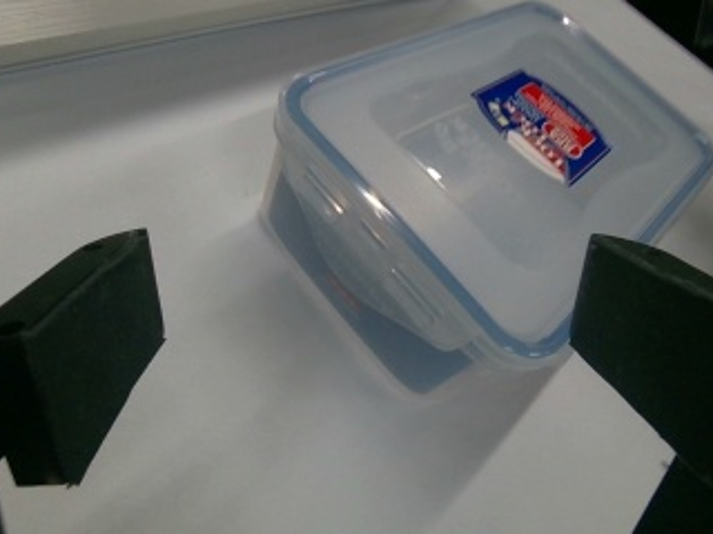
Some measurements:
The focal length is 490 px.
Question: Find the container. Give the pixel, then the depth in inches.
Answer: column 486, row 176, 6.5 in

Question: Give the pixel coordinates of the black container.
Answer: The camera can't see the black container from here.

